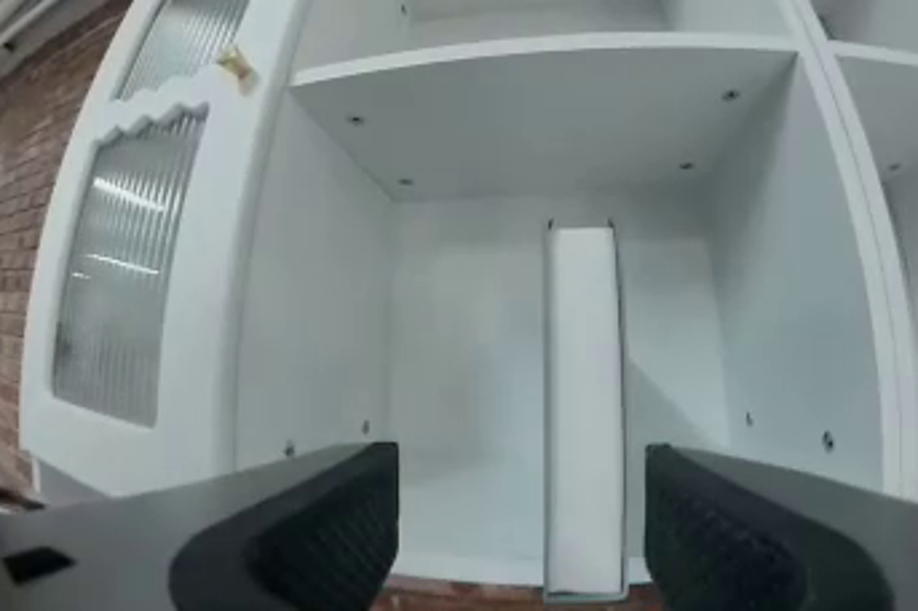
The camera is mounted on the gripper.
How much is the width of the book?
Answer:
3.3 centimeters.
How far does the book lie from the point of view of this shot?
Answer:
15.9 centimeters.
